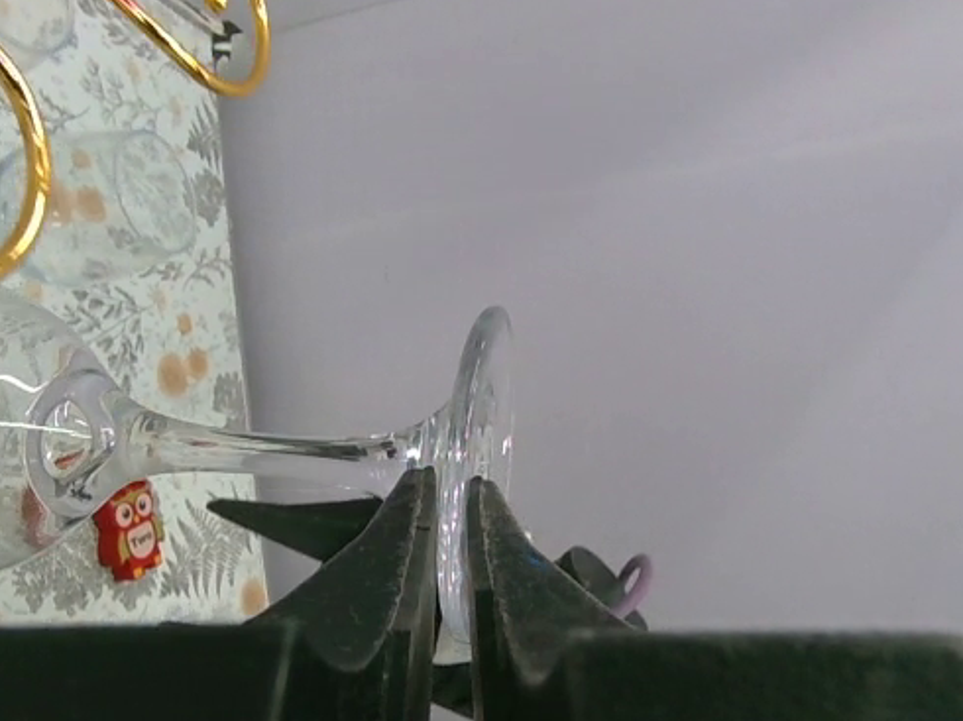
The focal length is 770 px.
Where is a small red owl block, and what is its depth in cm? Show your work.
Location: (128, 523)
Edge pixels: (99, 536), (161, 527)
Apparent size = sqrt((161 - 99)^2 + (536 - 527)^2) = 63 px
Actual size: about 5.0 cm
Depth = focal length * actual size / apparent size = 770 * 5.0 / 63 = 61.1 cm
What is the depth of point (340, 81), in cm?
83.0
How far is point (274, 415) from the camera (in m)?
0.820
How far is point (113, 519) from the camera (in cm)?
57.3
